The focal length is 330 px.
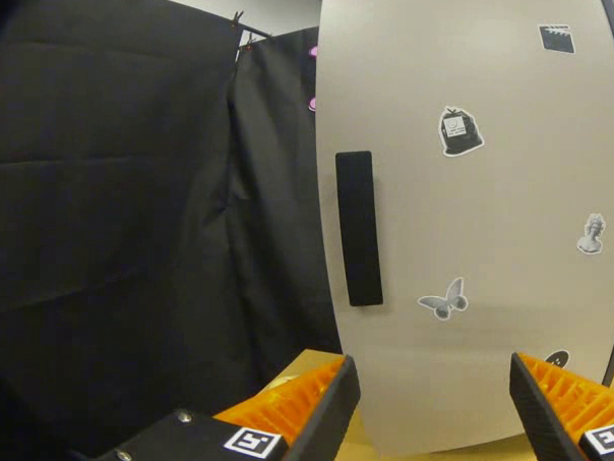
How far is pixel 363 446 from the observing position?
0.533 metres

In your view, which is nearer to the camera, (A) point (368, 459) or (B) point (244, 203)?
(A) point (368, 459)

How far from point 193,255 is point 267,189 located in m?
0.358

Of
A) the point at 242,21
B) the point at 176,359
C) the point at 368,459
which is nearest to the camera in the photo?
the point at 368,459

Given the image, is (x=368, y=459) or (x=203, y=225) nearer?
(x=368, y=459)

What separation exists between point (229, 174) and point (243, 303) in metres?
0.524

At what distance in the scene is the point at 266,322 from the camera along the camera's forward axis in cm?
115.8

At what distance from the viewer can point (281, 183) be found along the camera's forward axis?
113.6 centimetres

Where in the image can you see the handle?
(359, 227)

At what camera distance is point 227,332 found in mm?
1108

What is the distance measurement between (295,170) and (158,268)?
585 mm

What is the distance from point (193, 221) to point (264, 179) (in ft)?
0.965

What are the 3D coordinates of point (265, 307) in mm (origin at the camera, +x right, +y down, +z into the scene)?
(-160, 304, 1154)

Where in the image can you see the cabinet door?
(482, 187)

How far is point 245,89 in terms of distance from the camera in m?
1.215

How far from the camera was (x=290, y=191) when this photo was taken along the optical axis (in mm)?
1125

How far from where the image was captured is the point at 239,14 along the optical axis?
1212 mm

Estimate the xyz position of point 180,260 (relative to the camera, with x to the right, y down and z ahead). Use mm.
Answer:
(-423, 106, 1031)

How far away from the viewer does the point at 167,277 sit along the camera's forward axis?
985 millimetres
